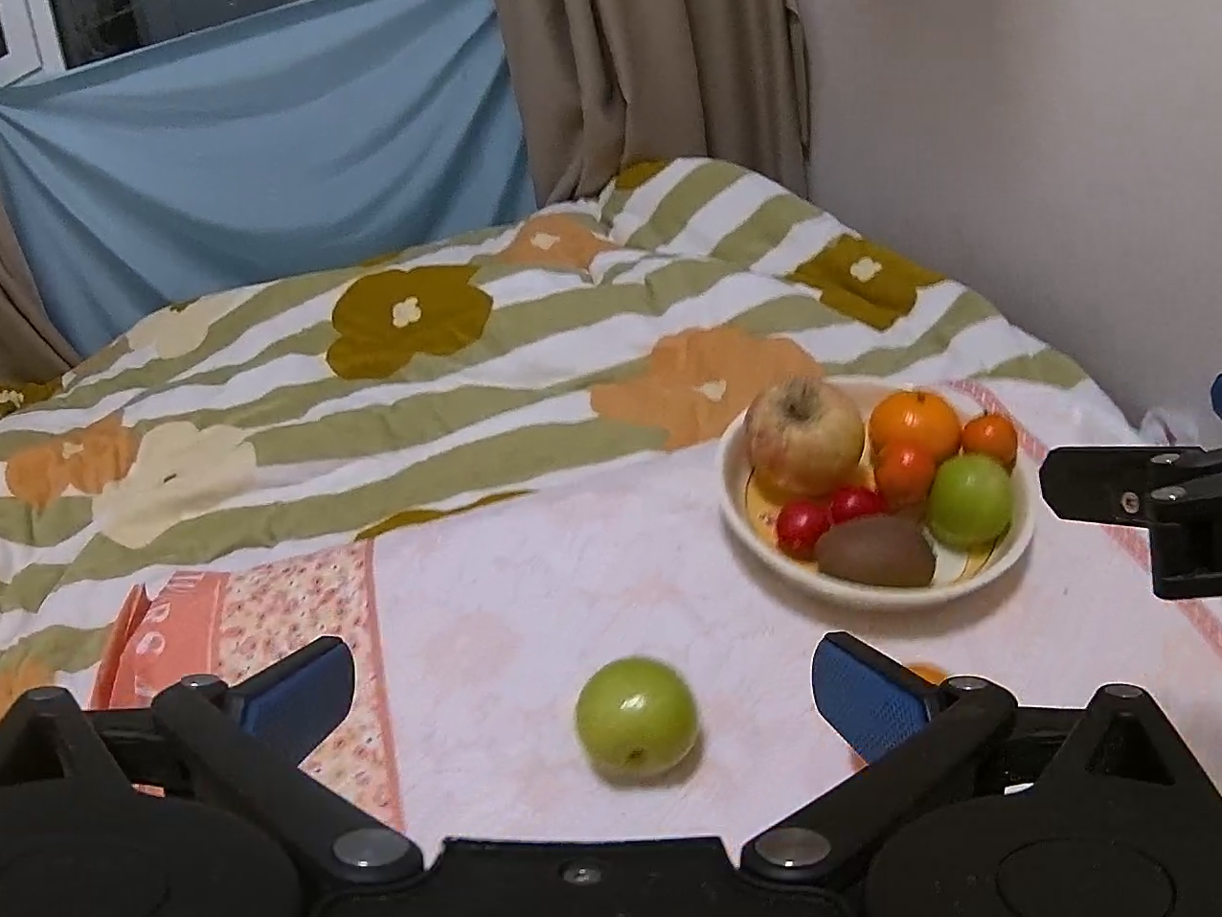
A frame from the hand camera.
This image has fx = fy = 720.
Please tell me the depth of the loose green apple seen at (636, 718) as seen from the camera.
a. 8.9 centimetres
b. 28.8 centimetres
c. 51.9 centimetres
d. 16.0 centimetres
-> b
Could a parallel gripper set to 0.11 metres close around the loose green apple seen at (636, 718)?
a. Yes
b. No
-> a
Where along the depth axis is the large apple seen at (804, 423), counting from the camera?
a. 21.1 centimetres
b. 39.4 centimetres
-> b
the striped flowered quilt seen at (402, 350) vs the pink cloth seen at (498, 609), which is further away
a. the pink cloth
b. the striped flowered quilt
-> b
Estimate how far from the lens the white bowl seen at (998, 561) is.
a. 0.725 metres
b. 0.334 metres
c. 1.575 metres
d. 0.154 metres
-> b
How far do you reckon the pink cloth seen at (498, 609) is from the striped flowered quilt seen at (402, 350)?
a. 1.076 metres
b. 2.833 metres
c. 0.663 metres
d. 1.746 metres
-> c
